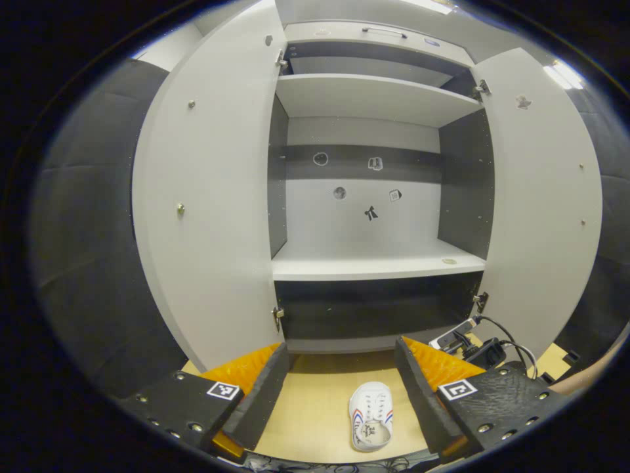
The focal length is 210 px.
Can you tell if the point at 243,269 is closer to the camera than the point at 394,369?
=> yep
How far from the camera would you say the bare shelf near 369,263 is, in inches? A rough figure will do.
=> Approximately 16 inches.
What's the length of the vector from the point at 212,253 to the bare shelf near 369,263, in inches? A rough figure will do.
=> They're about 12 inches apart.
What's the distance from my viewpoint to the point at 312,321, in inches? A rough figure will do.
=> 20 inches from the camera.
Which of these two is further from the camera: the point at 305,113, the point at 450,111?
=> The point at 305,113.
the camera and the point at 365,226 more than 20 inches apart?
=> yep
i need the depth for the point at 212,253
Give it in inches. A rough figure will do.
=> It's roughly 7 inches from the lens.
